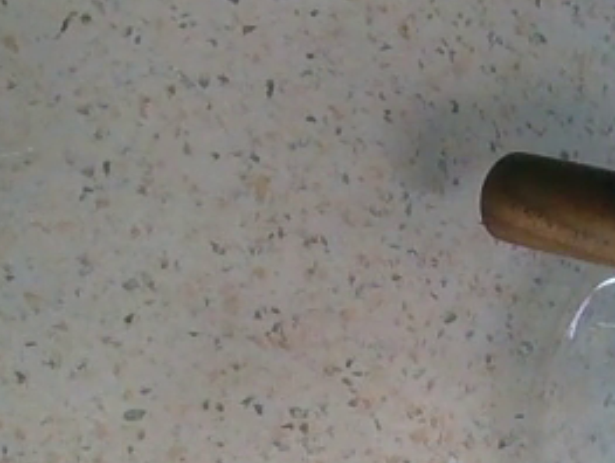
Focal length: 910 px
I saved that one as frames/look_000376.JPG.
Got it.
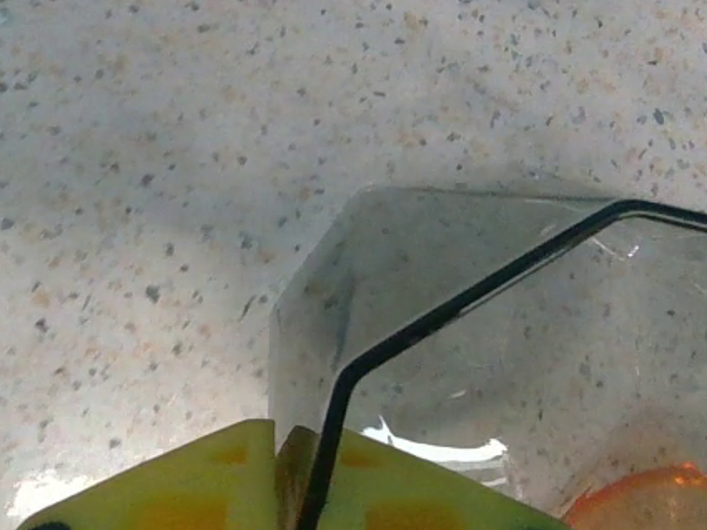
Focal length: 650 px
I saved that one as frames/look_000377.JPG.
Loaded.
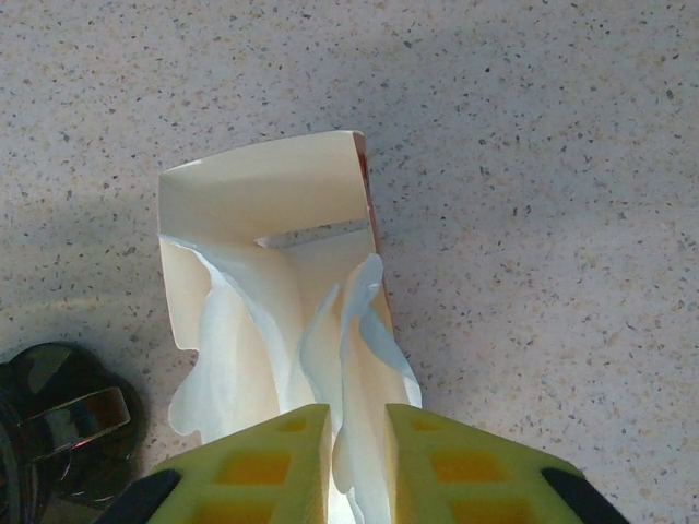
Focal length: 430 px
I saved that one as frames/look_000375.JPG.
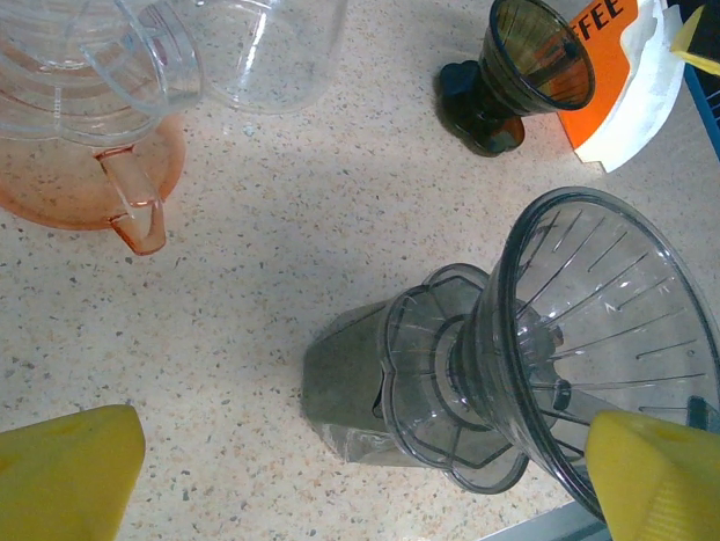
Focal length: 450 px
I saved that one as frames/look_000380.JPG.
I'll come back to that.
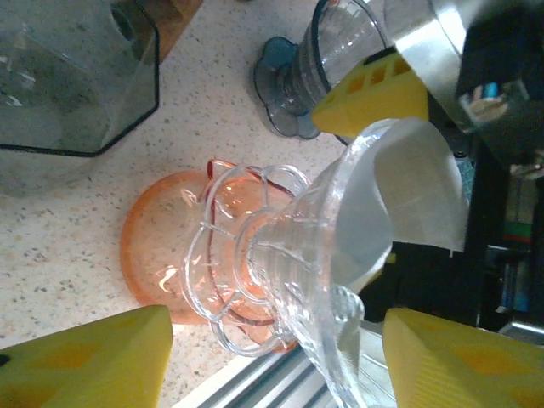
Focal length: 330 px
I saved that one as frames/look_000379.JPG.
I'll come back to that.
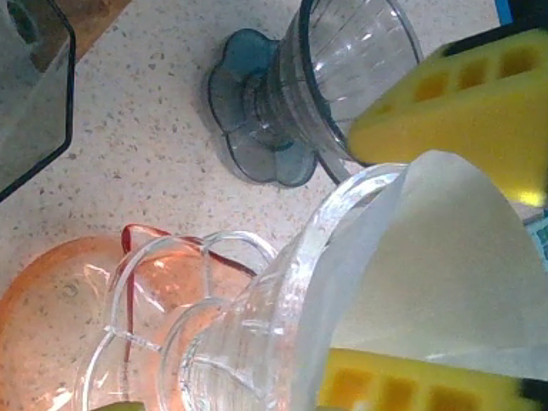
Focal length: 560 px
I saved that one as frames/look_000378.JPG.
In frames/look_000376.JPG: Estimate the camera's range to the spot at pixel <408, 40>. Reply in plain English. The picture puts the spot at pixel <408, 40> at a depth of 24.8 centimeters.
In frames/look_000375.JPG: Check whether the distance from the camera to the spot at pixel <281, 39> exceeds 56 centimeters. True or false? False.
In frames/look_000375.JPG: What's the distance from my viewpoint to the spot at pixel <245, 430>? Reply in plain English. Measured from the camera, the spot at pixel <245, 430> is 7.7 centimeters away.
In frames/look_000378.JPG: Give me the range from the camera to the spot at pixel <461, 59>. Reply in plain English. Relative to the camera, the spot at pixel <461, 59> sits at a depth of 16.0 centimeters.
